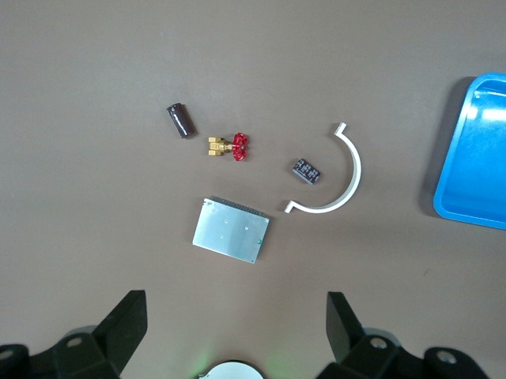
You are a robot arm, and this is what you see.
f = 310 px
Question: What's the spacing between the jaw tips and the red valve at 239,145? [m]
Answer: 0.420 m away.

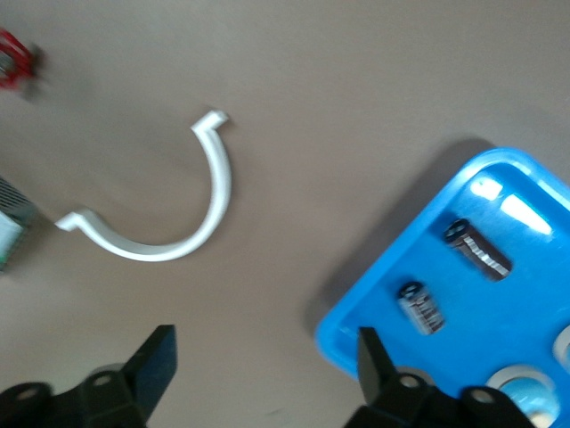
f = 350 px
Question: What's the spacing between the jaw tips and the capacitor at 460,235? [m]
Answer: 0.227 m away.

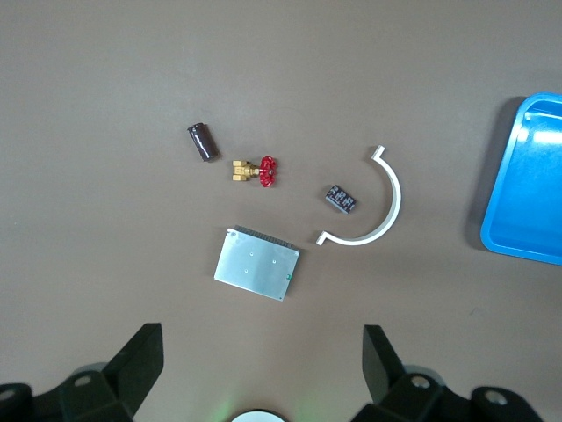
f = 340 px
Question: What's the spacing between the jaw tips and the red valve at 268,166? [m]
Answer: 0.422 m away.

